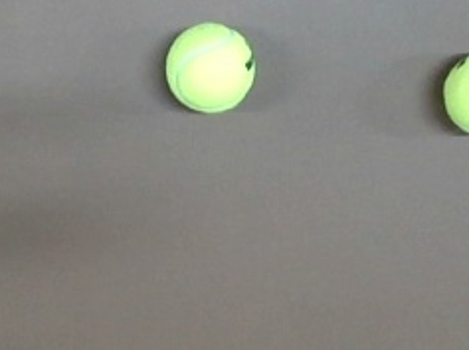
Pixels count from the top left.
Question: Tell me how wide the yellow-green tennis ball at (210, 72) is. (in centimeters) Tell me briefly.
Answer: It measures about 6.4 cm.

